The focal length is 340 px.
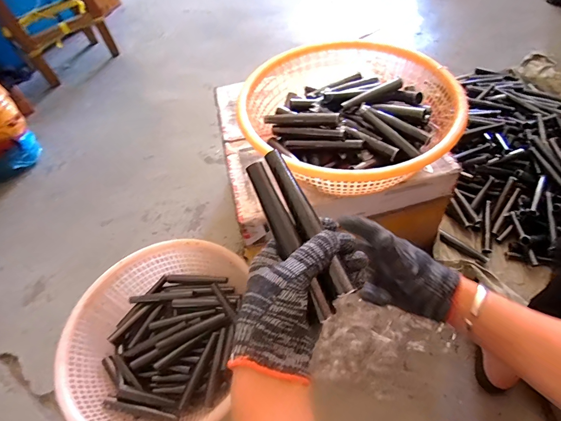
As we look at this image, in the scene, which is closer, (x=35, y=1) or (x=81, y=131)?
(x=81, y=131)

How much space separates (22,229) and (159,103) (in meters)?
0.636

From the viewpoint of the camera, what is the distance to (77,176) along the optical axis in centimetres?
112.7

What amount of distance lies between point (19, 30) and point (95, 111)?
37.2 centimetres

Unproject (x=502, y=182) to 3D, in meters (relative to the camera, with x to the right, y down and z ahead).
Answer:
(0.609, -0.076, 0.891)

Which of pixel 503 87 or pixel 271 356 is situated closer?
pixel 271 356

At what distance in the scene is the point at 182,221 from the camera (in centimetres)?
101.1

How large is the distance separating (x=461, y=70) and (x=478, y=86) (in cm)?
60.6

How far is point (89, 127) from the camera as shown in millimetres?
1313

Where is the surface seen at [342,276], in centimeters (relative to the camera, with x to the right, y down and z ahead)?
(5.3, 5.6, 28.9)

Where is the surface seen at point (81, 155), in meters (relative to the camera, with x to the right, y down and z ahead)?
(-0.664, -0.184, 1.202)

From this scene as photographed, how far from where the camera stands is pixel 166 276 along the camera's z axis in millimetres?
856

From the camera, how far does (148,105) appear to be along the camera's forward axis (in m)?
1.377

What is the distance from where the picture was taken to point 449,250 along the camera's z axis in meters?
0.843

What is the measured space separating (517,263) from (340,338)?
494mm

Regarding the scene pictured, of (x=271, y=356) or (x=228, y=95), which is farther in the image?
(x=228, y=95)

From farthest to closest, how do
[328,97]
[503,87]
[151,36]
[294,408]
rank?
1. [151,36]
2. [503,87]
3. [328,97]
4. [294,408]

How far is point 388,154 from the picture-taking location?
2.026 ft

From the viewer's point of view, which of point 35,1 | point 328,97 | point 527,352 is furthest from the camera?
point 35,1

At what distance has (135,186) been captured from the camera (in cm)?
109.6

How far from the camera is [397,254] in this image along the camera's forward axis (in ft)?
1.180

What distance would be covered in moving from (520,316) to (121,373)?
0.725 metres

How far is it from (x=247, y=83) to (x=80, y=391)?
2.183ft
